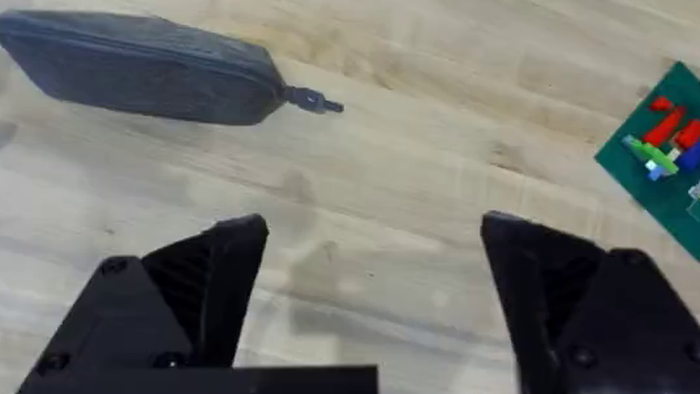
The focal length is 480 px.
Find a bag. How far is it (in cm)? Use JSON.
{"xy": [125, 63], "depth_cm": 37.4}
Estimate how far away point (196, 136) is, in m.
0.46
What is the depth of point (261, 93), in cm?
41.8
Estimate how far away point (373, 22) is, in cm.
49.9
